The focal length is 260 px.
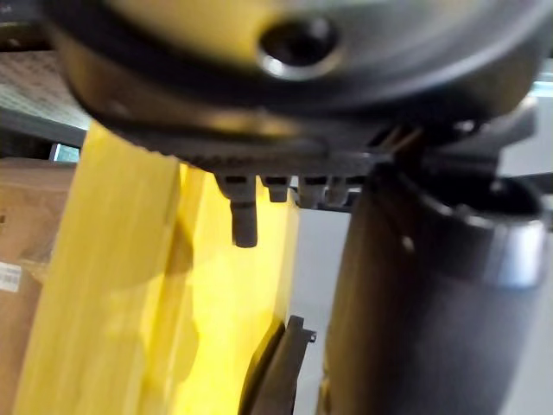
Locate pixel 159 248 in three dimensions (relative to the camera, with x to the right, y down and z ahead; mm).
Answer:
(-45, 10, 90)

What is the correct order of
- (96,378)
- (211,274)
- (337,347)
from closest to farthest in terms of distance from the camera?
(337,347) < (96,378) < (211,274)

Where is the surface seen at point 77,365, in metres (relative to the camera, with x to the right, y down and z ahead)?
(-0.071, 0.049, 0.086)

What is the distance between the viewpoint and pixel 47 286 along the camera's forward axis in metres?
0.093

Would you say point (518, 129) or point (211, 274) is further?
point (211, 274)

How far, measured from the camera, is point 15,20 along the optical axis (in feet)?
0.351

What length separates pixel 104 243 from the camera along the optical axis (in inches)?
3.60

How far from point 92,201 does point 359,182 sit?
102mm

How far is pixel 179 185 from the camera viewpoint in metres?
0.095

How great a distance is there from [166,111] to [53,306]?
0.091m

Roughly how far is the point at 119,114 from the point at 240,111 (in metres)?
0.023

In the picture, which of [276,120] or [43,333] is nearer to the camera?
[276,120]

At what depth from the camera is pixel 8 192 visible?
0.268 m

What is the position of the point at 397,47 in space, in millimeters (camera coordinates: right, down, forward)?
(17, -27, 41)

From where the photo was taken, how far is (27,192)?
26.7 cm

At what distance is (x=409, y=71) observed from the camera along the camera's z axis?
41 mm

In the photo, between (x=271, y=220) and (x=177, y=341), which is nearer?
(x=177, y=341)

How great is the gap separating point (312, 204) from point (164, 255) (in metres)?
0.069

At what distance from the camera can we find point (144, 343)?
8.6 cm

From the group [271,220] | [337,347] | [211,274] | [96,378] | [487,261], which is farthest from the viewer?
[271,220]

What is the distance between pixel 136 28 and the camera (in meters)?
0.040

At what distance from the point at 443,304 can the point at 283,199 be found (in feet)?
0.394

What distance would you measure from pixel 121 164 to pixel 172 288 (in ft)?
0.161
